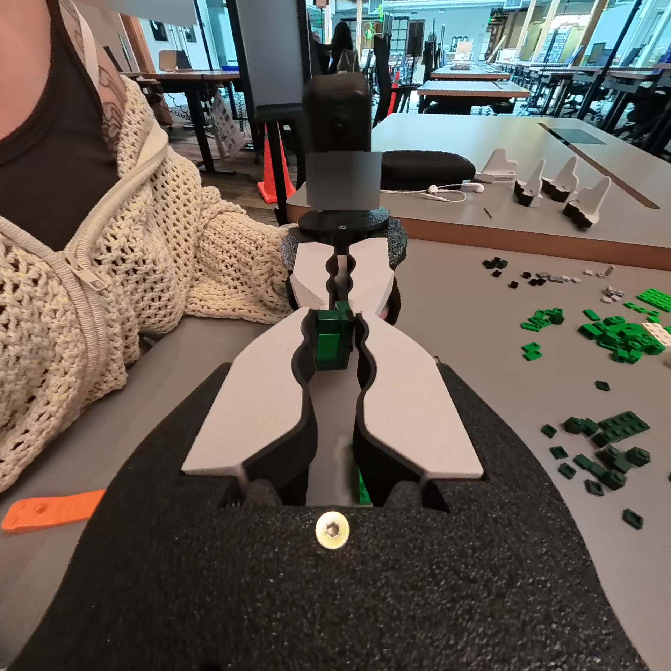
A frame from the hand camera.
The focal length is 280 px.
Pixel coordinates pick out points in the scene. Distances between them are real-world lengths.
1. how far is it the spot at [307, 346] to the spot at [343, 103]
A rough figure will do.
~17 cm
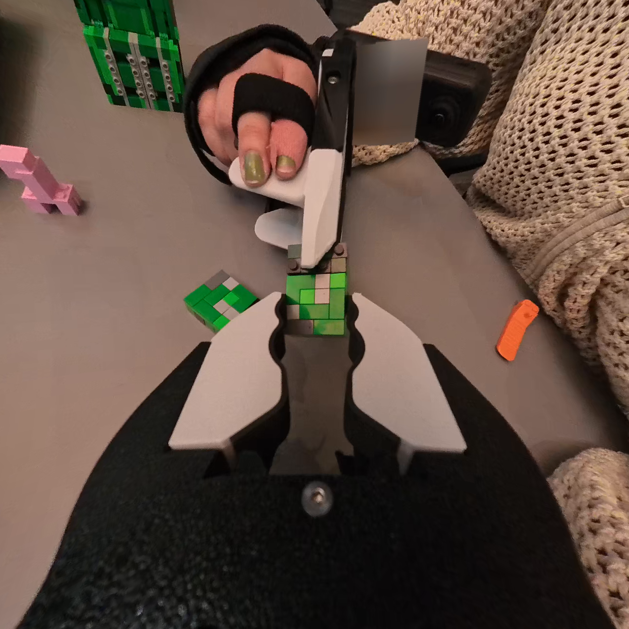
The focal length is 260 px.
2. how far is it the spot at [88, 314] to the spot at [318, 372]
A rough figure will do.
~15 cm
